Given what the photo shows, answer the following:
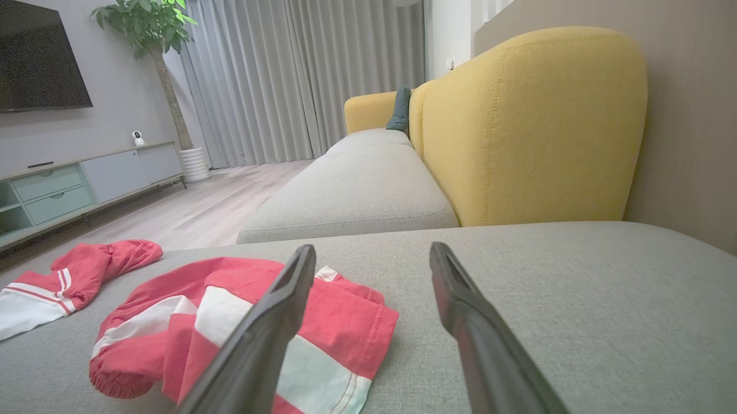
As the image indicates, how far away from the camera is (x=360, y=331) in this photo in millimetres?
229

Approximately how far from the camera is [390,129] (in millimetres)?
2476

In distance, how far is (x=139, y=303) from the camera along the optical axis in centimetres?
26.1

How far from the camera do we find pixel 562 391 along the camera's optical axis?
19.3 centimetres

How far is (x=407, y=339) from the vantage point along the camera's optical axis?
25.0 centimetres

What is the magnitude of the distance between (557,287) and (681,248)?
0.726 ft

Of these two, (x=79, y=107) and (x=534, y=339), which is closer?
(x=534, y=339)

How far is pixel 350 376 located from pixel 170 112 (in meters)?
4.07

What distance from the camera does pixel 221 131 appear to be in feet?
12.58

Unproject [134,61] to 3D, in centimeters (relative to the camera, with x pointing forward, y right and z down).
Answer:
(277.8, -239.1, -172.8)

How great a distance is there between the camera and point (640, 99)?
0.47 m

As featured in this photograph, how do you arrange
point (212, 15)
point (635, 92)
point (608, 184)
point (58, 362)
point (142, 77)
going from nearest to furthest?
1. point (58, 362)
2. point (635, 92)
3. point (608, 184)
4. point (142, 77)
5. point (212, 15)

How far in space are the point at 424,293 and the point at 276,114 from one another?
396.4 cm

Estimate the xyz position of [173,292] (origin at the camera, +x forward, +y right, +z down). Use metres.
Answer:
(0.280, -0.196, 0.062)

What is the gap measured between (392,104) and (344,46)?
1.38 m

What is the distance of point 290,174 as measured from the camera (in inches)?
119.84

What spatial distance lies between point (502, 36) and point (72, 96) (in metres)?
3.06

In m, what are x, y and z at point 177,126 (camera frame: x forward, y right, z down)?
(3.147, -2.164, -1.176)

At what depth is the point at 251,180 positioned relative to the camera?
2.99m

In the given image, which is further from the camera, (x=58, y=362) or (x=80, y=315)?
(x=80, y=315)

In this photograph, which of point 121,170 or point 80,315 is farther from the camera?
point 121,170

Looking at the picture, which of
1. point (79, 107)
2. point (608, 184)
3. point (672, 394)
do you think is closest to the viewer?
point (672, 394)

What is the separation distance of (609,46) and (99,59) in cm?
364.4
